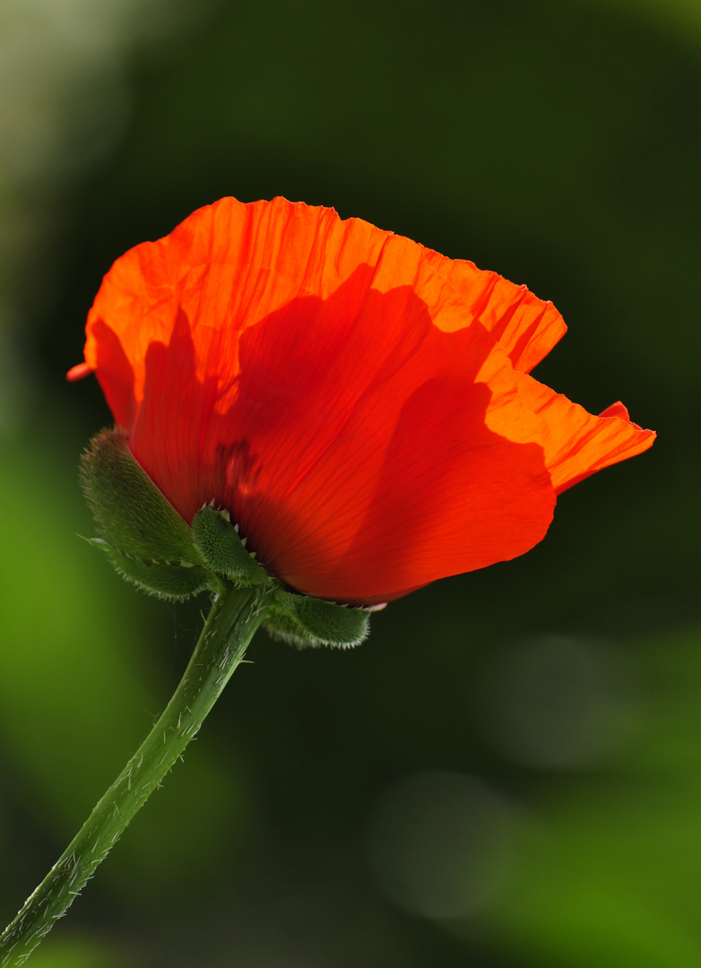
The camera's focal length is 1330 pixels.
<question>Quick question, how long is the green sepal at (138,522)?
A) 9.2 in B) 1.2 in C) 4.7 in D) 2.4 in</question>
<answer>B) 1.2 in</answer>
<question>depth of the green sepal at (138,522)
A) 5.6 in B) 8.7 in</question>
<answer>B) 8.7 in</answer>
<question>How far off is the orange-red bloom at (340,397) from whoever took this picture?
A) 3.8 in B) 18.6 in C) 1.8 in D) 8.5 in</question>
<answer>D) 8.5 in</answer>
